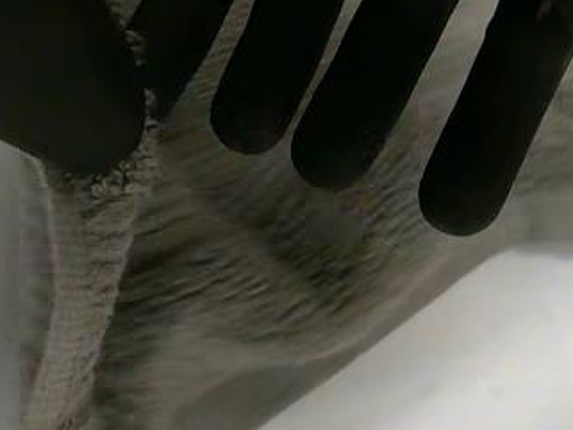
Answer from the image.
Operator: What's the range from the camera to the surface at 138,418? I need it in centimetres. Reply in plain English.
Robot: The depth of the surface at 138,418 is 16.2 centimetres.
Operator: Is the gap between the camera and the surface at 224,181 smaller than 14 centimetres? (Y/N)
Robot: N
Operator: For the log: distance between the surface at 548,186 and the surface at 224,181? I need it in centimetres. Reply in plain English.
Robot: A straight line from the surface at 548,186 to the surface at 224,181 would be 10.7 centimetres long.
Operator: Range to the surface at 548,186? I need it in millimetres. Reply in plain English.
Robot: The surface at 548,186 appears at a camera distance of 227 millimetres.
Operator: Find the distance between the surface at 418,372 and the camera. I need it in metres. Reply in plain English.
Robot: In camera coordinates, the surface at 418,372 has a depth of 0.204 metres.
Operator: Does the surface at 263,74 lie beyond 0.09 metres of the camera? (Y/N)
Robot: Y
